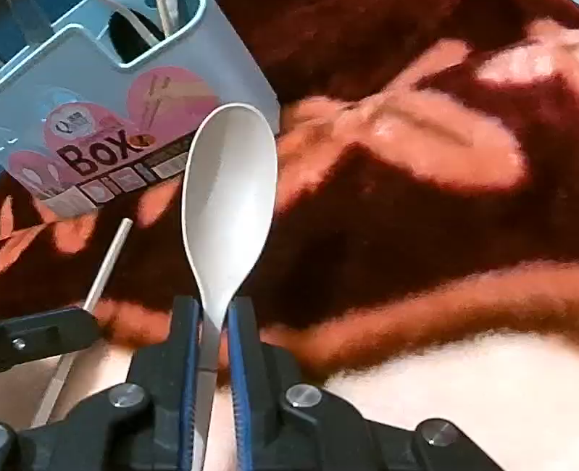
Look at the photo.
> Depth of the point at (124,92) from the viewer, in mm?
212 millimetres.
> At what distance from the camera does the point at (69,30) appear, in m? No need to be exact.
0.18 metres.
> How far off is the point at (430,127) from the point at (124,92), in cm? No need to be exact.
15 centimetres.
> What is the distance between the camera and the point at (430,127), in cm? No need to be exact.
18 centimetres.
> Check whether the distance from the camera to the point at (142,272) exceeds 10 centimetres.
Yes.
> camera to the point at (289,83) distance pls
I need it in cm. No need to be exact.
28 centimetres.
